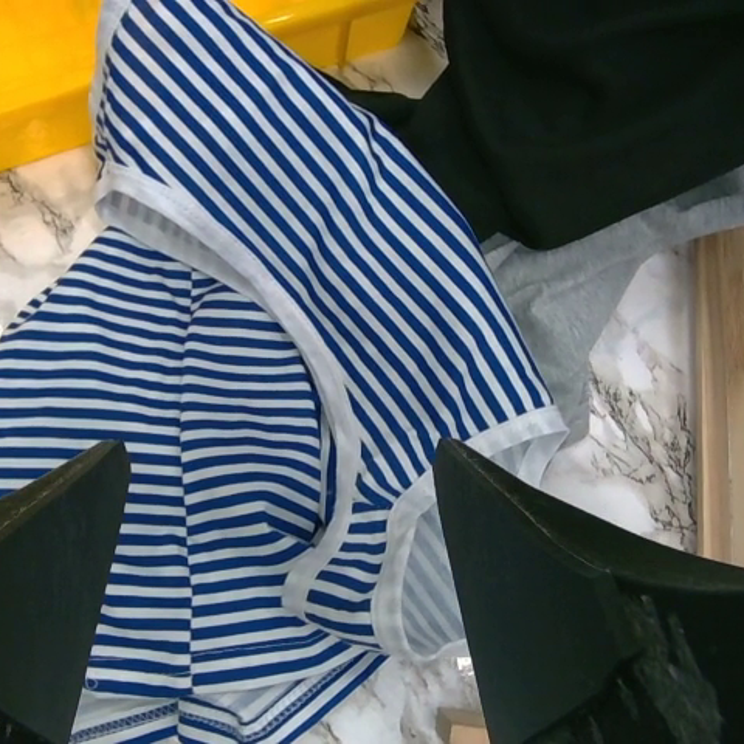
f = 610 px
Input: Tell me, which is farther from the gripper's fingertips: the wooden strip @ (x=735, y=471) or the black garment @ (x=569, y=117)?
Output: wooden strip
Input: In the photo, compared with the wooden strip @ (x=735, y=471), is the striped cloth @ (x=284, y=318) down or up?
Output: up
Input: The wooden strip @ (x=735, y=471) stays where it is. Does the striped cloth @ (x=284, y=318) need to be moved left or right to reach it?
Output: right
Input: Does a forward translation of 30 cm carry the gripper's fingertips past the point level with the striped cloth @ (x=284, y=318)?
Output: yes
